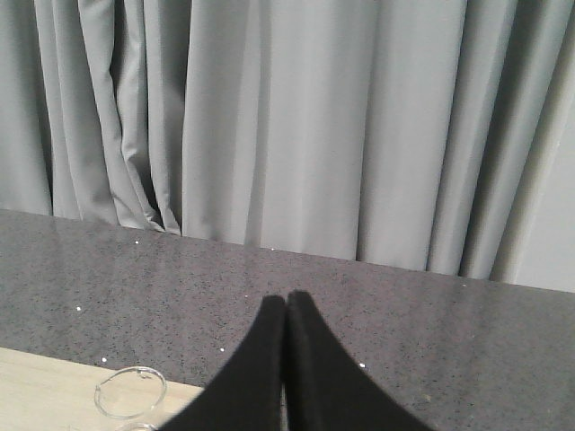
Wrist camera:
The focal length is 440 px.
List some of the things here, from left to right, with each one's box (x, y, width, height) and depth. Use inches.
- gray curtain: [0, 0, 575, 282]; 25.3 in
- clear glass: [94, 366, 73, 65]; 15.3 in

